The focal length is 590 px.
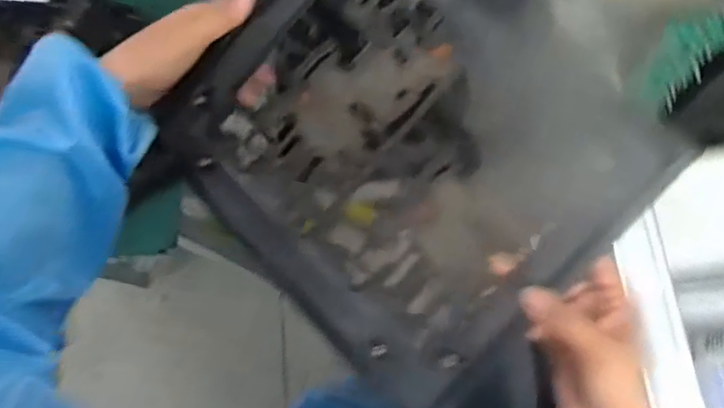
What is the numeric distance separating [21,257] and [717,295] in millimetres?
591

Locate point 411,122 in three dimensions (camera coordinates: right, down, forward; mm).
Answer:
(39, -63, 445)

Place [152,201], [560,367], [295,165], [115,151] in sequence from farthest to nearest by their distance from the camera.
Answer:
[152,201]
[295,165]
[115,151]
[560,367]

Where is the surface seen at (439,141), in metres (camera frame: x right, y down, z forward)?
(0.059, -0.047, 0.436)

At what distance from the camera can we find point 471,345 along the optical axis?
16.55 inches

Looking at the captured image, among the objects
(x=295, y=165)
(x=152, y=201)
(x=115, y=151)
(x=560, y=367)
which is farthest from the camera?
(x=152, y=201)

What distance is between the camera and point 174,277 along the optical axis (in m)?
1.372

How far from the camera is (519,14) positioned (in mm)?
408

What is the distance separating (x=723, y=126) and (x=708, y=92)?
0.253 feet

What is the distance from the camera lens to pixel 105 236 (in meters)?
0.480

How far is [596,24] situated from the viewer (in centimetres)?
54.4

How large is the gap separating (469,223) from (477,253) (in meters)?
0.023

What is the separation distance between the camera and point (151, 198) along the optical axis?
70.1cm

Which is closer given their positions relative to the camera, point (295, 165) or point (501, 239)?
point (501, 239)

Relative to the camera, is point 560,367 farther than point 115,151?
No

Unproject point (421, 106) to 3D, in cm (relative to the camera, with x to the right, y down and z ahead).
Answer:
(4.7, -7.5, 44.2)

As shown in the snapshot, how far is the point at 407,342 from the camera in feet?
1.457

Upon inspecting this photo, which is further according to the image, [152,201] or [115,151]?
[152,201]

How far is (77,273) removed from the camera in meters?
0.476

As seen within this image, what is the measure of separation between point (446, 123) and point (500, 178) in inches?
2.28

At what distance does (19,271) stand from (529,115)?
0.373 metres

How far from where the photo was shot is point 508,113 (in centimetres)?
41.5
